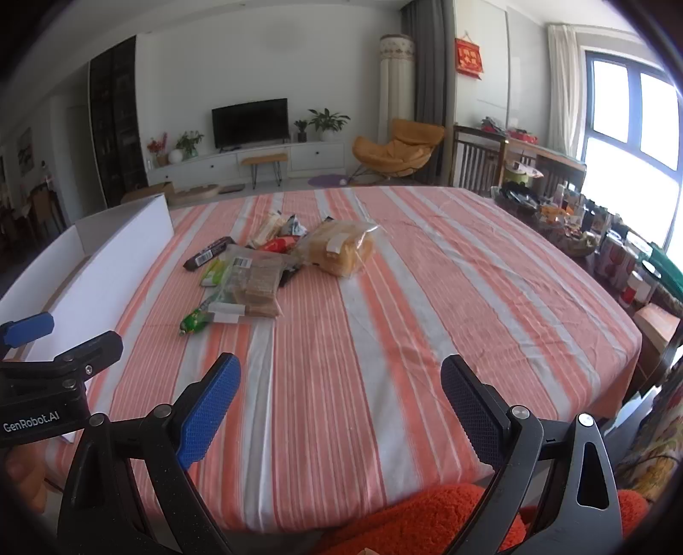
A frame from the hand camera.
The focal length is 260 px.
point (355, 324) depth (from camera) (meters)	0.289
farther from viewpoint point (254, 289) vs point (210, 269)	point (210, 269)
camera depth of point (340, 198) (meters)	0.641
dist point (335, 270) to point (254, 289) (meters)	0.111
